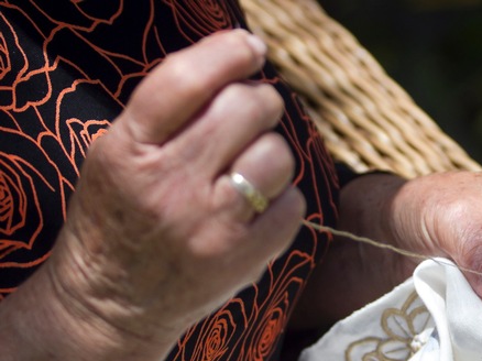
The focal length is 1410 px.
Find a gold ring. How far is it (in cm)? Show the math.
Location: (249, 192)
Edges: (231, 173), (265, 208)
Span in pixels = √((265 - 231)² + (208 - 173)²) = 49 px
Physical span ≈ 2.0 cm
Distance = focal length × physical span / span in pixels = 1410 × 2.0 / 49 = 57.6 cm
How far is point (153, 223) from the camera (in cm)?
59.0
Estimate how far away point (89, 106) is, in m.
0.767
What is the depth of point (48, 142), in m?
0.736
